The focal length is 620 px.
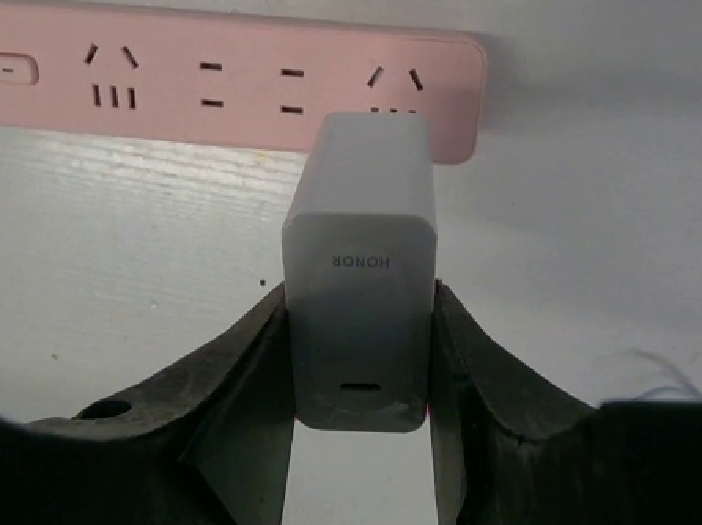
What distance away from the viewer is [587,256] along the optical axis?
0.252m

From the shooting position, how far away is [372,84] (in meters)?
0.203

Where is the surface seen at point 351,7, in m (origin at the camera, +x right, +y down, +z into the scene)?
(0.000, -0.092, 0.217)

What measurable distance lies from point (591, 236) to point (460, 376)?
0.592 feet

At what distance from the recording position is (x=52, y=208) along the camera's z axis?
0.884 ft

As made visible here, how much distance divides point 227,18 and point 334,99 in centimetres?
4.6

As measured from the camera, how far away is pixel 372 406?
134 mm

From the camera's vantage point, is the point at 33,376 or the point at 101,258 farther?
the point at 33,376

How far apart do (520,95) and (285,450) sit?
6.25 inches

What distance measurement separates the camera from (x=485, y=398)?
0.080 metres

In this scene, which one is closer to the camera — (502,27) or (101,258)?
(502,27)

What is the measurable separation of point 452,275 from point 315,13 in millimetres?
120

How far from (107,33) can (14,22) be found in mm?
32

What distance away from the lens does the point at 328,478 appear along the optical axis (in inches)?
12.88

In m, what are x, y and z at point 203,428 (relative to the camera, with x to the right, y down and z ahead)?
(-0.017, 0.019, 0.075)

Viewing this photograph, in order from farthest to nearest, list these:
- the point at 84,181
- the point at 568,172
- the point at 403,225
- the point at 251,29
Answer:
the point at 84,181, the point at 568,172, the point at 251,29, the point at 403,225

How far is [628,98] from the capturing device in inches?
8.68

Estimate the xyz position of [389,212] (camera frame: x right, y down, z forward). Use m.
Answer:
(0.007, -0.009, 0.115)

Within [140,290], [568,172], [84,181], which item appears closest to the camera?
[568,172]

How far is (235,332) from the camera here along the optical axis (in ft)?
0.366

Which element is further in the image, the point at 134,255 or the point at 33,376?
the point at 33,376

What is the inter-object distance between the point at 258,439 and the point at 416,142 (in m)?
0.080

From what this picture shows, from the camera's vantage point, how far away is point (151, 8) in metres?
0.218
